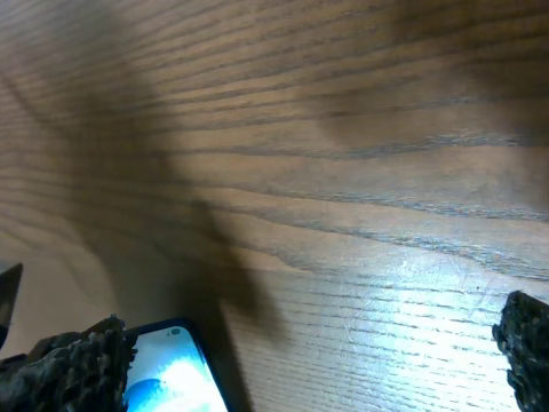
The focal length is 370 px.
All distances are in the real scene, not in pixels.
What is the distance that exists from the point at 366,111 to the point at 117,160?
157 mm

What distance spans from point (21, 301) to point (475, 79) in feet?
1.319

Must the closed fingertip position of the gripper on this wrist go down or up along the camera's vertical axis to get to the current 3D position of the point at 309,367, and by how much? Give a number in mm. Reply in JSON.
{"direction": "down", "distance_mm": 45}

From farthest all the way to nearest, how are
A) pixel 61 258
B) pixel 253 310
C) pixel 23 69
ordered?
pixel 61 258, pixel 23 69, pixel 253 310

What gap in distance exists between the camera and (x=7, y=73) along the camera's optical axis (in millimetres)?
278

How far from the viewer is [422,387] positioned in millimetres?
149

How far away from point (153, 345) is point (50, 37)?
197 mm

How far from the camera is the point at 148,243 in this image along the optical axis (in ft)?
0.754

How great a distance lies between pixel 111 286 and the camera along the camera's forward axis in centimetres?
26.3

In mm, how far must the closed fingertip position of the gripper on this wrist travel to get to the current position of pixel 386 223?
67

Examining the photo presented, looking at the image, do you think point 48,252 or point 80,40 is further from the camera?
point 48,252

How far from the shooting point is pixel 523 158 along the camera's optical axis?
0.370ft

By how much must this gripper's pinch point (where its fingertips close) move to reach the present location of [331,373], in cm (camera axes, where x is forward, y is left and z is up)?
(8.0, -2.1, -4.5)

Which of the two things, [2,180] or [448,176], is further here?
[2,180]

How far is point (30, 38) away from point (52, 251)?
0.504 feet

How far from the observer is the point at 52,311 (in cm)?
32.4

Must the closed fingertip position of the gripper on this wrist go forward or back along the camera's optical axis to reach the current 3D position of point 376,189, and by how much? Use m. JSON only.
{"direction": "forward", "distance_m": 0.048}

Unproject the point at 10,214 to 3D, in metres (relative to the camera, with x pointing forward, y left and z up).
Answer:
(0.326, 0.221, -0.007)

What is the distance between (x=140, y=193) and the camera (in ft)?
0.734

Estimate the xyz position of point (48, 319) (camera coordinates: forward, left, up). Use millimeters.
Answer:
(331, 193, -98)

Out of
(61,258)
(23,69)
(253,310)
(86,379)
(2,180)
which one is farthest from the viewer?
(2,180)

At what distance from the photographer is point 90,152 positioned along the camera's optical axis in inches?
9.54

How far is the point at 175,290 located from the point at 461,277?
15.9 centimetres

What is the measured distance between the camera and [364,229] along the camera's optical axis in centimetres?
14.9

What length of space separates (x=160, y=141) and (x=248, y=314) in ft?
0.339

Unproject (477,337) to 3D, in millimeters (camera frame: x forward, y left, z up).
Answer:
(133, -76, -49)

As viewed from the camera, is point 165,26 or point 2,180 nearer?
point 165,26
